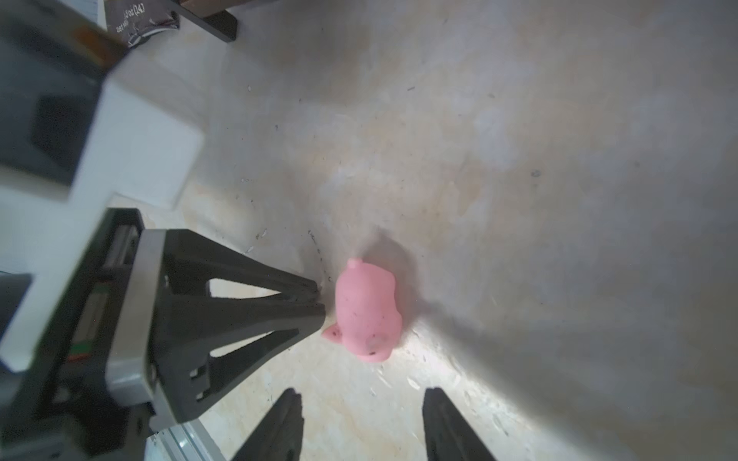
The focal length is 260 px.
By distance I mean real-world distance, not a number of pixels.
The estimated distance from the spot at pixel 545,166 to the spot at pixel 447,330 is 0.075 m.
Between the spot at pixel 322,274 and the spot at pixel 447,330, the nearer to the camera turns out to be the spot at pixel 447,330.
From the viewpoint of this photo, the spot at pixel 545,166 is 0.097 m away.
